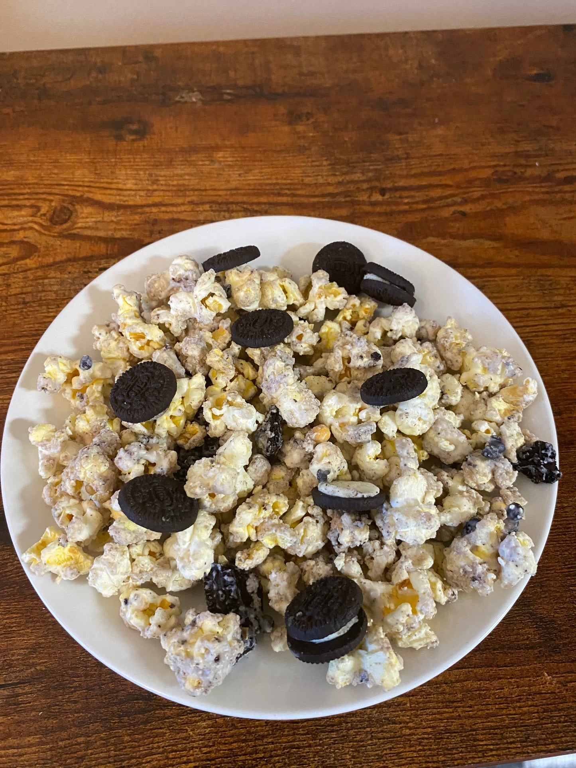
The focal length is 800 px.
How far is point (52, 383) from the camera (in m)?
0.297
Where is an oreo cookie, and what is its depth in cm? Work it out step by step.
Position in the image: (325, 620)
Endpoints: (298, 658), (353, 581)
Size in pixels = sqrt((353 - 298)**2 + (658 - 581)**2) = 95 px
Actual size ~ 2.9 cm
Distance from the camera = focal length * actual size / size in pixels = 800 * 2.9 / 95 = 24.4 cm
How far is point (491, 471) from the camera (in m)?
0.278
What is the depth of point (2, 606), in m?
0.304
